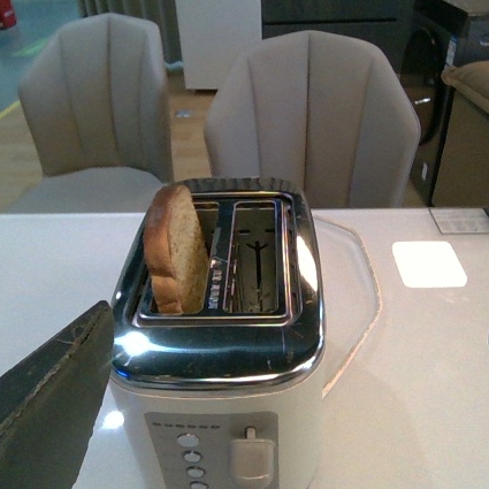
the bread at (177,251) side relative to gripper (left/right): Left
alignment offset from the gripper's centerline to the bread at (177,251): 7.2cm to the left, 12.1cm down
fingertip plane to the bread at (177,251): 20.5cm
